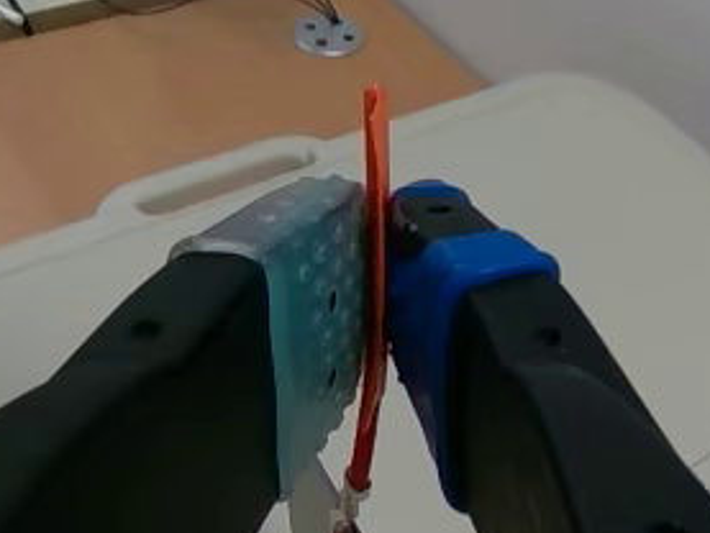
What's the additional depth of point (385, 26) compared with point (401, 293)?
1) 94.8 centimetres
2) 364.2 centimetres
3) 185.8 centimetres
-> 1)
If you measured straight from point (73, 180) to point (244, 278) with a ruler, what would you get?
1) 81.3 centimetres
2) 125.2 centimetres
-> 1)
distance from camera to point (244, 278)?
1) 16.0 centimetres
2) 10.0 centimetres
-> 2)
